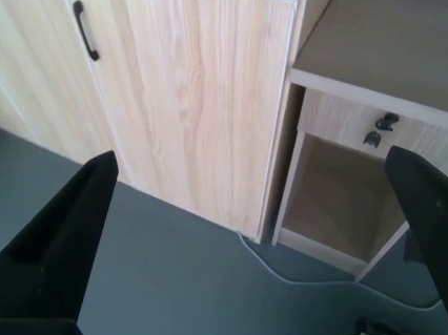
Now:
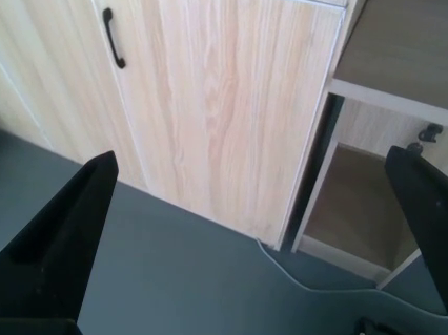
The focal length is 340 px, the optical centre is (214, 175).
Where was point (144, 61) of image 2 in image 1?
[116, 53]
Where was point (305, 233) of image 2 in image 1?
[283, 226]
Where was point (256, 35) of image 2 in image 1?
[217, 26]
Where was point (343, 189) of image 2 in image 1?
[323, 183]
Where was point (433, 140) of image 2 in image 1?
[390, 128]
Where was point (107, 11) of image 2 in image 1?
[78, 3]
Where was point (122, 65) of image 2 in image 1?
[96, 58]
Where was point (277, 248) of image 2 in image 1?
[257, 241]
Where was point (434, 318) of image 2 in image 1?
[411, 311]
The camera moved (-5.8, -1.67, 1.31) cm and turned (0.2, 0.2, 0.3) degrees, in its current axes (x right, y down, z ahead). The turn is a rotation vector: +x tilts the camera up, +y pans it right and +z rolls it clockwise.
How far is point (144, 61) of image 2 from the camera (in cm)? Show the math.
Match in image 1: (116, 53)
Lens distortion: small
Without the rotation = (116, 53) rotated by (-0.2, -0.2, -0.3) degrees = (114, 55)
Disparity in x = 114 - 144 = -30 px
Pixels from centre = 114 - 214 = -100 px
Depth = (focal length * move right - pixels from centre * move ahead) / disparity = (340 * (-5.8) - (-100) * 1.31) / (-30) = (-1972 - (-131)) / (-30) = -1841 / (-30) = 61.4 cm
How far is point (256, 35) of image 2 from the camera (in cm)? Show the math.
Match in image 1: (217, 26)
Lens distortion: small
Without the rotation = (217, 26) rotated by (-0.2, -0.2, -0.3) degrees = (215, 27)
Disparity in x = 215 - 256 = -41 px
Pixels from centre = 215 - 214 = 1 px
Depth = (focal length * move right - pixels from centre * move ahead) / disparity = (340 * (-5.8) - 1 * 1.31) / (-41) = (-1972 - 1.31) / (-41) = -1973.31 / (-41) = 48.1 cm
